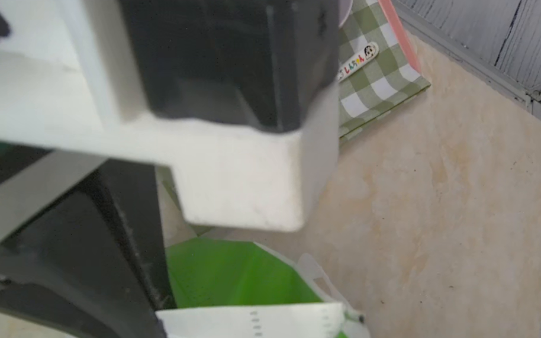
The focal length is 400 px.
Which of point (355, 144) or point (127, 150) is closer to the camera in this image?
point (127, 150)

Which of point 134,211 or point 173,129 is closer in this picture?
point 173,129

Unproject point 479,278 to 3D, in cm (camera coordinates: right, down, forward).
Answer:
(26.0, 12.7, 44.8)

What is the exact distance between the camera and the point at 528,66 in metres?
0.538

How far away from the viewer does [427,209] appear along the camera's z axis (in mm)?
439

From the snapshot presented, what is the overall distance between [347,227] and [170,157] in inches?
13.42

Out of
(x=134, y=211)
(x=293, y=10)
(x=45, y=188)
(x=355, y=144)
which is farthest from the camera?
(x=355, y=144)

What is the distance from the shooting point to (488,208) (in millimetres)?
475

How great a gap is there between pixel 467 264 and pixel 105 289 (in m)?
0.440

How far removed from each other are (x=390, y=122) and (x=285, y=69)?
1.336ft

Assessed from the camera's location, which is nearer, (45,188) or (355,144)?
(45,188)

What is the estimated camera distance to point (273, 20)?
6.0 centimetres

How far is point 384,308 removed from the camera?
394 mm

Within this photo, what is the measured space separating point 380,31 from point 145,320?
1.314 feet

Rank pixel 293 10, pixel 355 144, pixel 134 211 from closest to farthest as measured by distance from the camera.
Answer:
pixel 293 10, pixel 134 211, pixel 355 144

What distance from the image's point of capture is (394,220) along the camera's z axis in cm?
42.1

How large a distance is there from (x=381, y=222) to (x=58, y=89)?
373 mm

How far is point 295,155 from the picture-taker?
6.9 cm

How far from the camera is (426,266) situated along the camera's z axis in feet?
1.385

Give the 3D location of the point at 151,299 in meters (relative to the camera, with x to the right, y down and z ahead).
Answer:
(-0.038, 0.042, 0.139)

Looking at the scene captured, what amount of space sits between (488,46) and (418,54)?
13.9 cm

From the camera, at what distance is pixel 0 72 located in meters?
0.092

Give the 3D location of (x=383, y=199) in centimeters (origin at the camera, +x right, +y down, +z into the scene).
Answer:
(12.6, 3.3, 42.0)
